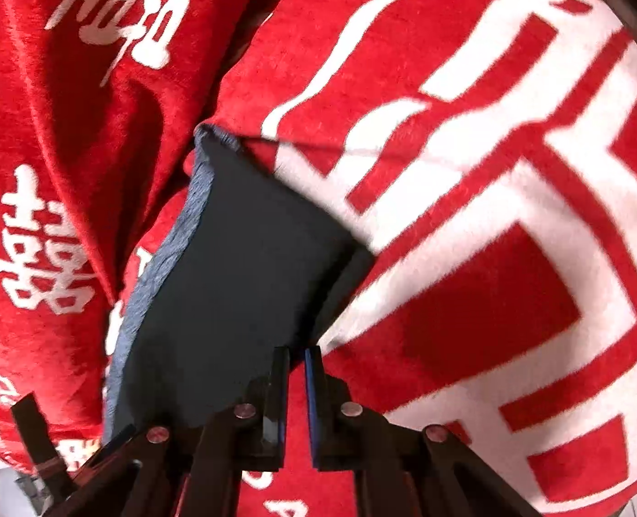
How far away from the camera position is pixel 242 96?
0.17 metres

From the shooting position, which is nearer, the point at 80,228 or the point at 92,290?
the point at 80,228

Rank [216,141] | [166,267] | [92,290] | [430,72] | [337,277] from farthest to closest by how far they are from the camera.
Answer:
[92,290] > [166,267] > [216,141] > [337,277] > [430,72]

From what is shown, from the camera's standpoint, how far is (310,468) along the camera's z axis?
0.14 metres

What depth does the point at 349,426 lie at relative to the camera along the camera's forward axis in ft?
0.22

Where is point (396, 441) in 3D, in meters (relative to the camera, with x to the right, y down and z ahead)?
(0.023, 0.050, 0.064)

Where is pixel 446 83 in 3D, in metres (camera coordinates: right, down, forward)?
(0.050, -0.068, 0.085)

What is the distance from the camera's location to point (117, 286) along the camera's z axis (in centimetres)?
29.5

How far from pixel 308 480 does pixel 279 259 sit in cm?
13.8

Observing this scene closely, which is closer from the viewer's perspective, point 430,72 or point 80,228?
point 430,72

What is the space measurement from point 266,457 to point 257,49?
234 mm

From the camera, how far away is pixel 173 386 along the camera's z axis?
185 millimetres

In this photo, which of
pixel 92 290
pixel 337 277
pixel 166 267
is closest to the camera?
pixel 337 277

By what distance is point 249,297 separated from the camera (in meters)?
0.15

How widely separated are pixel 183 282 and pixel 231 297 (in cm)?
5.6

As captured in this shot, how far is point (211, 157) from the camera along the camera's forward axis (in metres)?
0.17

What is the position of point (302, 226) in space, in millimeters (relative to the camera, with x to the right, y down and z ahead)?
(-8, -16, 138)

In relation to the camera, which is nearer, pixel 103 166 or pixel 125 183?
pixel 103 166

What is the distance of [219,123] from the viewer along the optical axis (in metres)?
0.18

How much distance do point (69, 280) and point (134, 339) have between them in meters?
0.13

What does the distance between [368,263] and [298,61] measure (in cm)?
12.5

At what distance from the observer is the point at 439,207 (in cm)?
9.8

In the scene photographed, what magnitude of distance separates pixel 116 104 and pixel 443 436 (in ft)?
0.94
